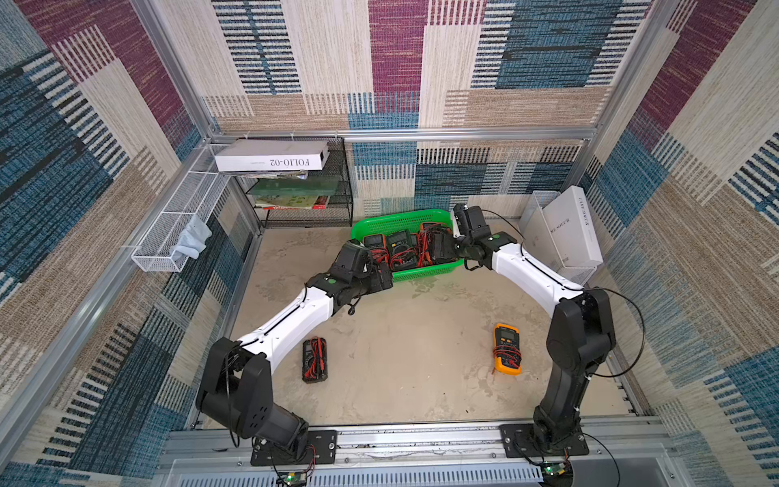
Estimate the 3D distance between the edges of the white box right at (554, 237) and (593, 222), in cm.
11.3
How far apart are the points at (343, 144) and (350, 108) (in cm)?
10.8
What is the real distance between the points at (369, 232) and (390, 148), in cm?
30.2
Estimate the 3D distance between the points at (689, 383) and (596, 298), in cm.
45.2
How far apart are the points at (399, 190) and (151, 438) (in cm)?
99.3
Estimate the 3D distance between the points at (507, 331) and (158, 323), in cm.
92.4
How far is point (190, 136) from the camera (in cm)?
88.2
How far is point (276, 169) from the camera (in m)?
0.821
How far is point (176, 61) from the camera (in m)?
0.779
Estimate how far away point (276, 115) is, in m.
0.913
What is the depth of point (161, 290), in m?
0.754
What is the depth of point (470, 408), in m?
0.809
